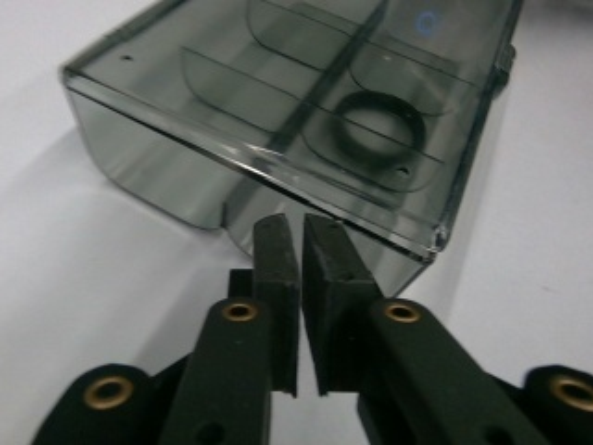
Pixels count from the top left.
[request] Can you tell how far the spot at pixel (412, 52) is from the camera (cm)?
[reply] 24.0 cm
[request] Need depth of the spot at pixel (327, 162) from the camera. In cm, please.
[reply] 18.0 cm
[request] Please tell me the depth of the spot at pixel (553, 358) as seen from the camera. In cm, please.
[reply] 15.2 cm
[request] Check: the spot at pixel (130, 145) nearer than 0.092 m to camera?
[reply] no
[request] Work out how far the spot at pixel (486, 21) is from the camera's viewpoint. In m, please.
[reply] 0.219 m
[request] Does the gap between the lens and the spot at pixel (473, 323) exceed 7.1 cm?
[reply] yes
